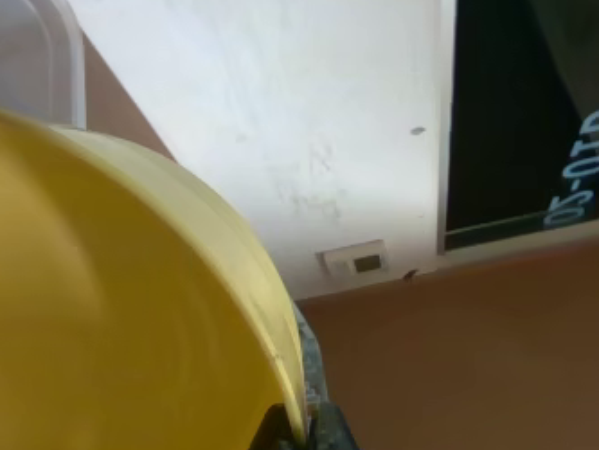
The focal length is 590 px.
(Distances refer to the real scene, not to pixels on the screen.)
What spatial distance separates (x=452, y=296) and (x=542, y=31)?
622 mm

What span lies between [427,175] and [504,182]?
21.9cm

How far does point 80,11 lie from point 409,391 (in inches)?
34.65

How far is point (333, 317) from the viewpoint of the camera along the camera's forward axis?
48.33 inches

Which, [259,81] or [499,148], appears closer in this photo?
[259,81]

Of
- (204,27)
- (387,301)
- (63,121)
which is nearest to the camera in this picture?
(63,121)

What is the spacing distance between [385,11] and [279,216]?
1.402 ft

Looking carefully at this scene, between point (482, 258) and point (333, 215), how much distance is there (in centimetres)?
44.6

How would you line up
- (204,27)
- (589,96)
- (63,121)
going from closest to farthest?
(63,121) → (204,27) → (589,96)

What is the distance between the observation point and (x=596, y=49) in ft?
2.65

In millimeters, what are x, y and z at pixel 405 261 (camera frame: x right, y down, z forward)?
(221, 77, 1212)

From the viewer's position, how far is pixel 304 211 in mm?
970

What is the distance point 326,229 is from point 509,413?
49.5cm

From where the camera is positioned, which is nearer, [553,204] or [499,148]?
[499,148]

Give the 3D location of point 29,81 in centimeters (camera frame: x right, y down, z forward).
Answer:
(-13.8, -7.3, 30.0)

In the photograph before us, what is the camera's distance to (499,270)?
125.0 cm

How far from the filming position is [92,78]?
0.59m

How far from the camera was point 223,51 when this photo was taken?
641 millimetres

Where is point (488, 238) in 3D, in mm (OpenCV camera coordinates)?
(410, 29, 1260)

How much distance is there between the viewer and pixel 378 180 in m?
0.93

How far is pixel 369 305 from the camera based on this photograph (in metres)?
1.24

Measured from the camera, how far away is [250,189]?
891 mm
